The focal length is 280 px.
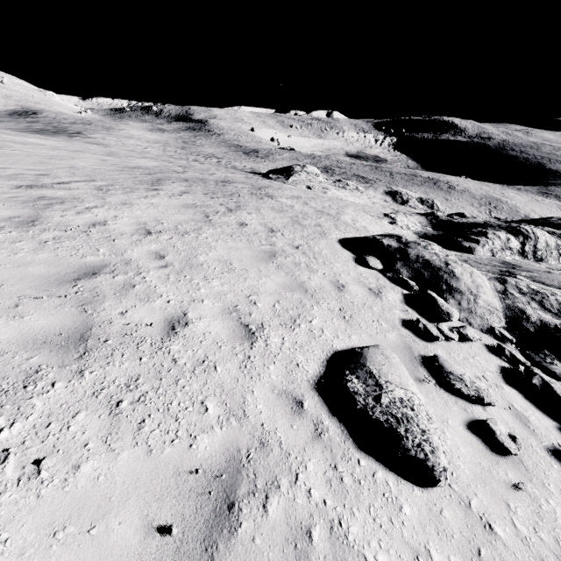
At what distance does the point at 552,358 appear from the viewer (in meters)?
7.16

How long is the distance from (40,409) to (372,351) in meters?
4.23

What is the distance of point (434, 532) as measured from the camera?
9.07 ft

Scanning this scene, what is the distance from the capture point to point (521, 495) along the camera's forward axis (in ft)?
11.4

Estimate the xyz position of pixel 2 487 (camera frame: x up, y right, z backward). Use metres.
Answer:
(-1.57, -2.10, -2.12)

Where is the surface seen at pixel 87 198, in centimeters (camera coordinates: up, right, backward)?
(234, -552, -802)

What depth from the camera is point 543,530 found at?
3178 mm

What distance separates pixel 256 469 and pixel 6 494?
1.95 metres

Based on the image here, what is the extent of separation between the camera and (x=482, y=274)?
9633 mm

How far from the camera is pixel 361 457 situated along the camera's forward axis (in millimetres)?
3221

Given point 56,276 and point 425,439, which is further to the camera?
point 56,276

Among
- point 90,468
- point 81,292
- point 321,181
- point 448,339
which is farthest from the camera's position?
point 321,181

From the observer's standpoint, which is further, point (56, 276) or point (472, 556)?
point (56, 276)

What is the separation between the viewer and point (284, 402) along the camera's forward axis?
3537 millimetres

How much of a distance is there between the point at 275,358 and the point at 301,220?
29.7ft

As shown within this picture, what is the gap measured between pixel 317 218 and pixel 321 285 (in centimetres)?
749

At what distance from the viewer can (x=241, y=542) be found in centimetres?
226

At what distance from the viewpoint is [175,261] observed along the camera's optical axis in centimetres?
589

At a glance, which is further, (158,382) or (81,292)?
(81,292)

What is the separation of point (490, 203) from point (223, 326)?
50027 mm

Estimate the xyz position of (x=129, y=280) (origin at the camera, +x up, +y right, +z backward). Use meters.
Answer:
(-0.01, -2.61, -4.85)

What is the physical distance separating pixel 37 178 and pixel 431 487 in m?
12.4

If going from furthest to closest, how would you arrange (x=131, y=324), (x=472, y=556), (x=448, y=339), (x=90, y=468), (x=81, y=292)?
(x=448, y=339)
(x=81, y=292)
(x=131, y=324)
(x=472, y=556)
(x=90, y=468)
